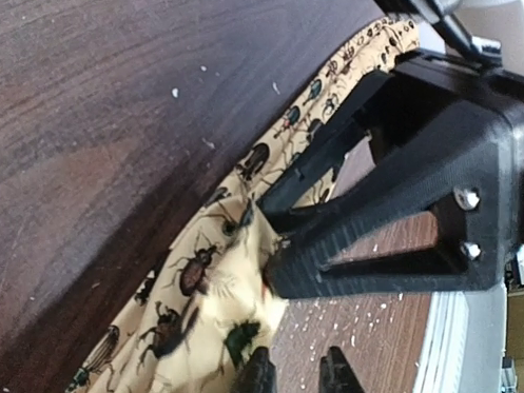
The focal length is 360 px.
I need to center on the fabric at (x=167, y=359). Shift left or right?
left
